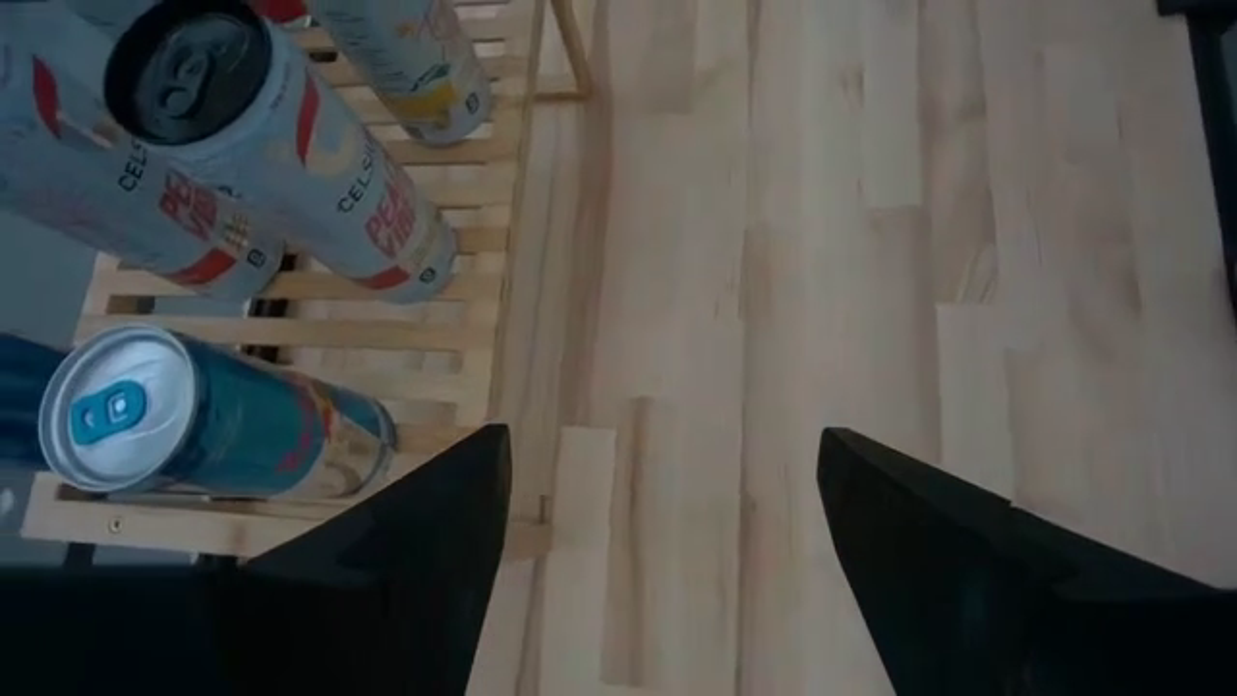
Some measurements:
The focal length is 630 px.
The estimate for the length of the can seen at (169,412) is 13.3 centimeters.
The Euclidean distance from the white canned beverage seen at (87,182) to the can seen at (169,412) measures 12.1 centimeters.
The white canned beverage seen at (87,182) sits 23.4 centimeters from the camera.
